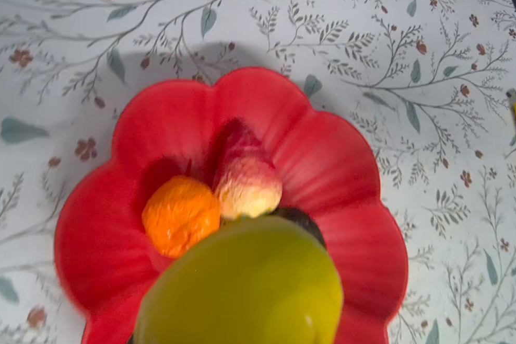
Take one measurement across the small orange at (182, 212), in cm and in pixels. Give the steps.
Real size: about 5.0 cm
Endpoints: (149, 236), (212, 191)
Size in pixels = sqrt((212 - 149)^2 + (236 - 191)^2) = 77 px
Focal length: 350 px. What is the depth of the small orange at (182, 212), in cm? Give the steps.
Distance from the camera = focal length * real size / size in pixels = 350 * 5.0 / 77 = 22.7 cm
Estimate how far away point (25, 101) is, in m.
0.260
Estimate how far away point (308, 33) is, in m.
0.367
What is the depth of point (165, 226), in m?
0.232
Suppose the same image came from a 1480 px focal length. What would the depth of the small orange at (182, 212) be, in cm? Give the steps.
Distance from the camera = focal length * real size / size in pixels = 1480 * 5.0 / 77 = 96.1 cm
